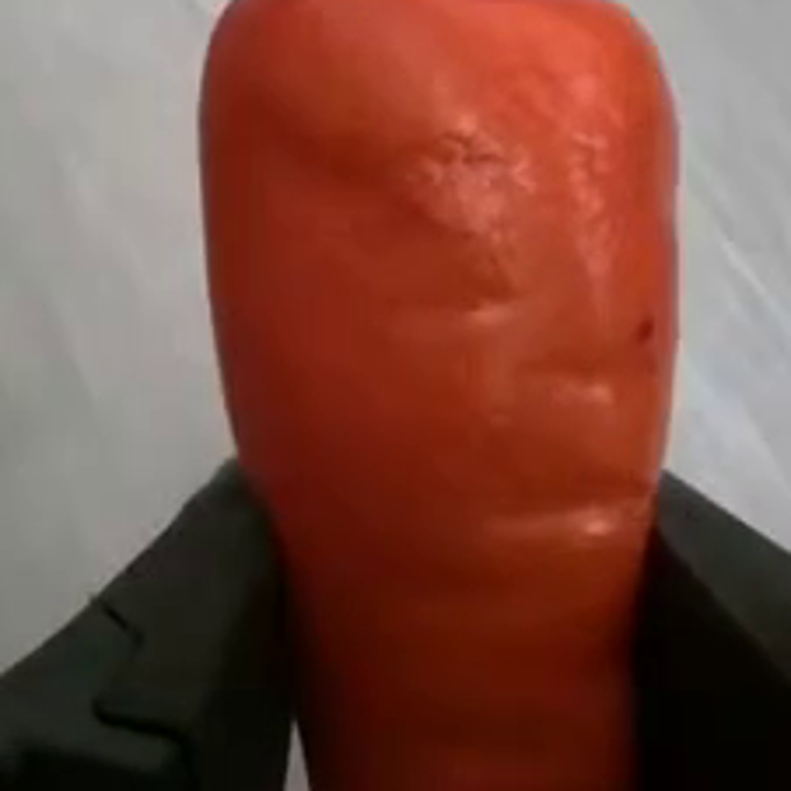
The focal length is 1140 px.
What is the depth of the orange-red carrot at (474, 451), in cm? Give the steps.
True span ≈ 3.3 cm
Endpoints: (239, 451), (663, 451)
Apparent span = 663 - 239 = 424 px
Depth = focal length · true span / apparent span = 1140 · 3.3 / 424 = 8.9 cm
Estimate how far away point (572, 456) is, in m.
0.084
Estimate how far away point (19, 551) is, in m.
0.233
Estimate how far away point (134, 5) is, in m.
0.263
